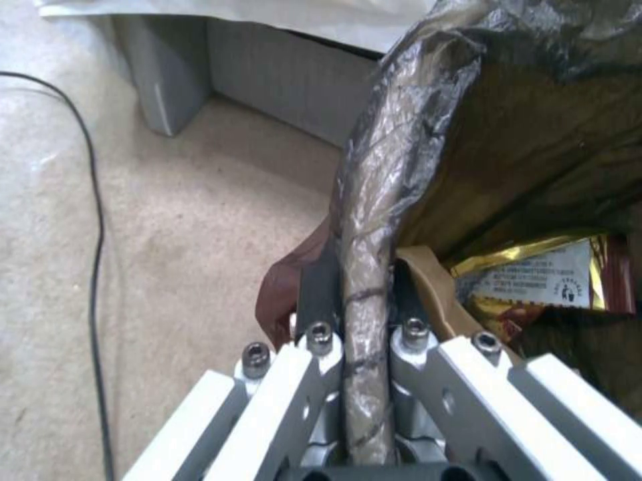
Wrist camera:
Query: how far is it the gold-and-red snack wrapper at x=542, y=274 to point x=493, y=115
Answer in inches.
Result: Roughly 3.6 inches in a straight line.
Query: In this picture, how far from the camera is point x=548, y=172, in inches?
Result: Maybe 6.7 inches.
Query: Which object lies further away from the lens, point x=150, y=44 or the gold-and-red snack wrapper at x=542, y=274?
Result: It's point x=150, y=44.
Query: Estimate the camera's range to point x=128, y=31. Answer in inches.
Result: That's 20.6 inches.
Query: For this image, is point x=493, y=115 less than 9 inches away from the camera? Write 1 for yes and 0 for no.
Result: 1
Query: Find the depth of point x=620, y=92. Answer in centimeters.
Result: About 13.0 centimeters from the camera.
